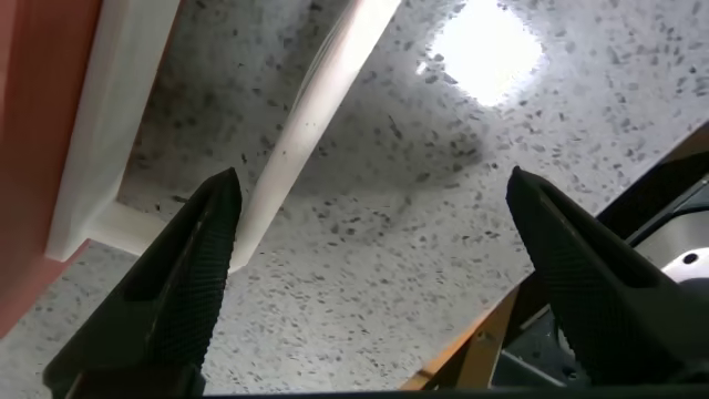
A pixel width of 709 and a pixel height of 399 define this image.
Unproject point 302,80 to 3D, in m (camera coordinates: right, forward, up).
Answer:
(-0.016, 0.125, 0.041)

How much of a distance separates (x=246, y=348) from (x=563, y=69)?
195 mm

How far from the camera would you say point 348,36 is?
8.7 centimetres

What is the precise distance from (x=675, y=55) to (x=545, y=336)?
0.21 metres

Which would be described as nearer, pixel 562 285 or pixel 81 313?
pixel 562 285

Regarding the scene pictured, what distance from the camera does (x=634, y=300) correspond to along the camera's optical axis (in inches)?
2.85

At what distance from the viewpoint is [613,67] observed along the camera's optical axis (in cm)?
12.6

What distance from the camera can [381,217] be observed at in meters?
0.15

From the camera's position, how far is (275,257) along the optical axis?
0.16m

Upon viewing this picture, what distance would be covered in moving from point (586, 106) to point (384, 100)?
0.08m

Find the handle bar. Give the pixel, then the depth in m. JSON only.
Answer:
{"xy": [305, 116], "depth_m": 0.094}

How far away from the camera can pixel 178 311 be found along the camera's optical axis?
8.0cm

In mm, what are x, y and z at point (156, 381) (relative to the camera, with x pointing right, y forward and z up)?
(-33, 61, -31)

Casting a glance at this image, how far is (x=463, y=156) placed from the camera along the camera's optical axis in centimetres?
14.2

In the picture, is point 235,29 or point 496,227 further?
point 496,227

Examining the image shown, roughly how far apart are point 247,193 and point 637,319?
0.13 metres

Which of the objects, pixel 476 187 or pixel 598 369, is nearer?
pixel 598 369

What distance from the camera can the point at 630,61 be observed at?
125 millimetres
